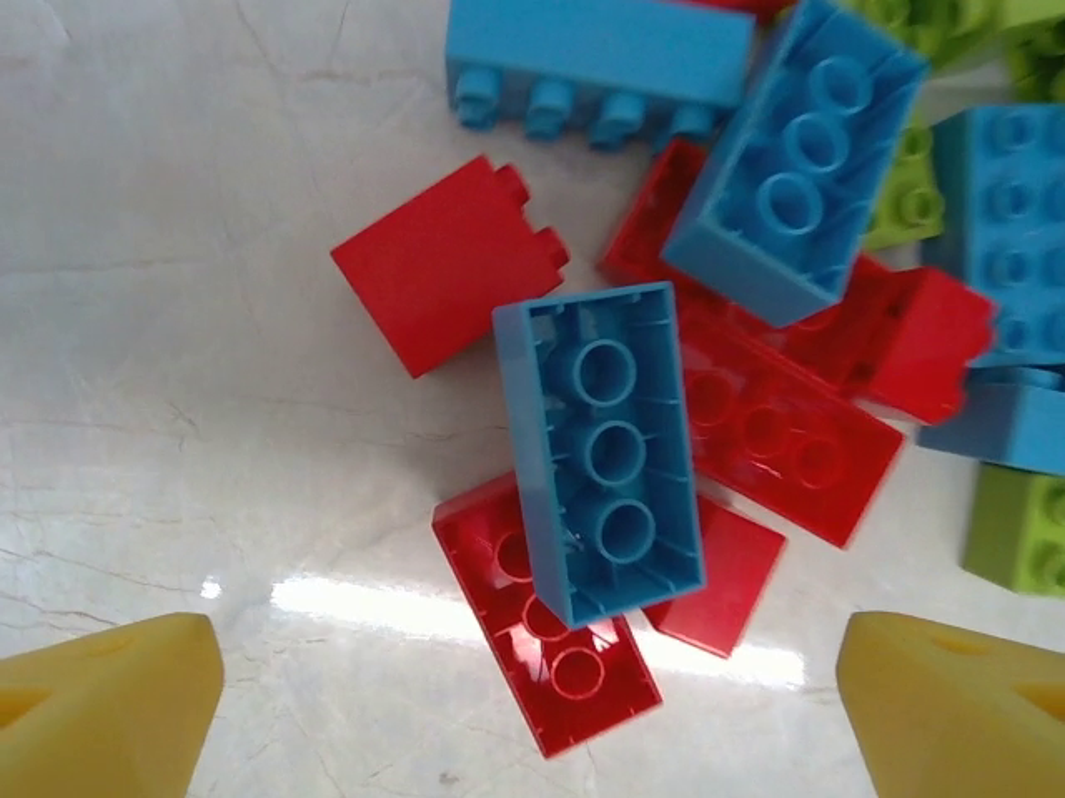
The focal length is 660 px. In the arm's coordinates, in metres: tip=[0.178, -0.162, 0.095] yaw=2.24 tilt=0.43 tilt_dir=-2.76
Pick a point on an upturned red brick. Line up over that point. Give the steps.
Upturned red brick: at (558, 657)
Where the gripper would land: (493, 542)
Offset right in the picture: about 0.015 m
Offset up in the picture: about -0.028 m
Picture right, in the arm's axes = (cos(yaw), sin(yaw)) = (cos(2.24), sin(2.24)) = (-0.620, 0.784)
Picture up, in the arm's axes = (-sin(yaw), cos(yaw)) = (-0.784, -0.620)
Move = offset right * picture right + offset up * picture up = 0.015 * (-0.620, 0.784) + (-0.028) * (-0.784, -0.620) = (0.013, 0.029) m
Goal = tip + move = (0.178, -0.162) + (0.013, 0.029) = (0.191, -0.133) m
Length of the move = sqrt(0.013^2 + 0.029^2) = 0.032 m
Already lined up (within 0.02 m)? 0.032 >= 0.02, so no
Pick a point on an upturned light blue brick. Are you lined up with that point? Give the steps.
Upturned light blue brick: at (599, 458)
Where the gripper would land: (493, 542)
Offset right in the picture: about 0.020 m
Offset up in the picture: about 0.021 m
Picture right, in the arm's axes = (cos(yaw), sin(yaw)) = (cos(2.24), sin(2.24)) = (-0.620, 0.784)
Picture up, in the arm's axes = (-sin(yaw), cos(yaw)) = (-0.784, -0.620)
Move = offset right * picture right + offset up * picture up = 0.020 * (-0.620, 0.784) + 0.021 * (-0.784, -0.620) = (-0.029, 0.003) m
Goal = tip + move = (0.178, -0.162) + (-0.029, 0.003) = (0.149, -0.159) m
Length of the move = sqrt((-0.029)^2 + 0.003^2) = 0.029 m
Lined up (within 0.02 m)? 0.029 >= 0.02, so no
